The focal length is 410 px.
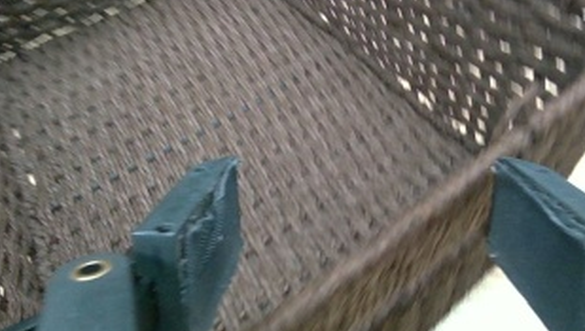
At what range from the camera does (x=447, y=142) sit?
25.5cm

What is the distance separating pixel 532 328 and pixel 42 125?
327 mm

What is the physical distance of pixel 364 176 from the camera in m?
0.25

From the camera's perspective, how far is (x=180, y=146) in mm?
276

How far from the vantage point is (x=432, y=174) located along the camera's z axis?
0.24 m

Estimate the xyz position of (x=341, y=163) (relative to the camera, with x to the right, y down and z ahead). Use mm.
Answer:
(31, -1, 254)

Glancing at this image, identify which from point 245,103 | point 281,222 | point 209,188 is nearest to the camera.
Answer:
point 209,188

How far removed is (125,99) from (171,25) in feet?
0.29

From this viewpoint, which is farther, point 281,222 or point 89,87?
point 89,87

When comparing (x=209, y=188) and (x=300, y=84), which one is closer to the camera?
(x=209, y=188)

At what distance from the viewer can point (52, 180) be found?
0.27 meters

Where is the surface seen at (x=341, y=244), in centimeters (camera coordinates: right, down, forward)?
(2.7, 4.3, 22.4)

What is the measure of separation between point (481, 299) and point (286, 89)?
18.5cm

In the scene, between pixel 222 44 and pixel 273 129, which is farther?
pixel 222 44

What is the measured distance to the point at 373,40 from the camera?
29.3cm

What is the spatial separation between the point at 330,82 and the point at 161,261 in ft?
0.80

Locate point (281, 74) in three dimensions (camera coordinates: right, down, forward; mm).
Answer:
(-8, -68, 306)

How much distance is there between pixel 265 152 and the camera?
0.27m

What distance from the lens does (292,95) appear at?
0.29 meters

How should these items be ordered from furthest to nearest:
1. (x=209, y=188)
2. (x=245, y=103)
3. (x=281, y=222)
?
(x=245, y=103) > (x=281, y=222) > (x=209, y=188)

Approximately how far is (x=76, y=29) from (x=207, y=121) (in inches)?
6.90

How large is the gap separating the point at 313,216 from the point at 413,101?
0.11m

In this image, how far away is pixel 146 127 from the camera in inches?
11.45
